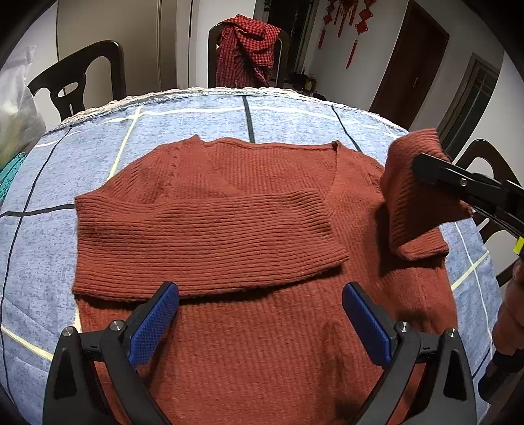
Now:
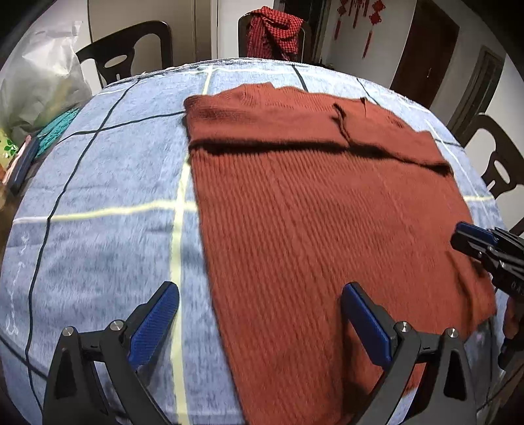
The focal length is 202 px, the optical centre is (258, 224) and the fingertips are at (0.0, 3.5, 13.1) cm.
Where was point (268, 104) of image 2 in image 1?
[179, 190]
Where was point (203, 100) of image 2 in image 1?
[86, 206]
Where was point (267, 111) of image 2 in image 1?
[165, 216]
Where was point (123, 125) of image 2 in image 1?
[40, 212]
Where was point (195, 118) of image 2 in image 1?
[80, 236]
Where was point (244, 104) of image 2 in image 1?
[144, 196]
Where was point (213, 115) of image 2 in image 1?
[96, 235]
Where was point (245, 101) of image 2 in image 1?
[147, 189]
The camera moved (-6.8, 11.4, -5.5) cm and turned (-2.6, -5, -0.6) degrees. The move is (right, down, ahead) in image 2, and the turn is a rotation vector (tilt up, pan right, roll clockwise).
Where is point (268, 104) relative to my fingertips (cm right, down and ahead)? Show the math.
Match in image 1: (179, 190)
Lens distortion: too large to triangulate
Estimated depth ≈ 22.4 cm
Right of the camera ≈ 1.3 cm
Down from the camera ≈ -15.3 cm
Offset = (right, down, depth) - fingertips = (1.3, -15.3, 22.4) - (0.0, 3.5, 13.1) = (1.3, -18.8, 9.3) cm
Would closing now pinch that exact spot? no
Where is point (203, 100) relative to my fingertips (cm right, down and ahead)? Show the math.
Match in image 1: (86, 206)
Lens distortion: too large to triangulate
Estimated depth ≈ 18.5 cm
Right of the camera ≈ -6.1 cm
Down from the camera ≈ -13.6 cm
Offset = (right, down, depth) - fingertips = (-6.1, -13.6, 18.5) - (0.0, 3.5, 13.1) = (-6.1, -17.1, 5.4) cm
Would closing now pinch that exact spot? no
